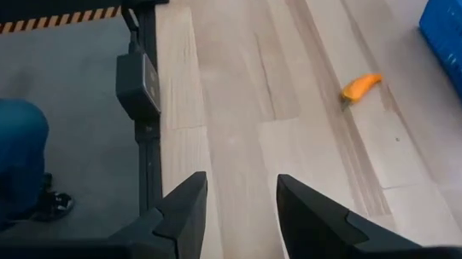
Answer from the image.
To point right at the blue basket near (454, 33), I need to shift 21.3 cm to the right and 5.6 cm up.
From where the picture was taken, the blue basket near (454, 33) is about 26.0 cm away.
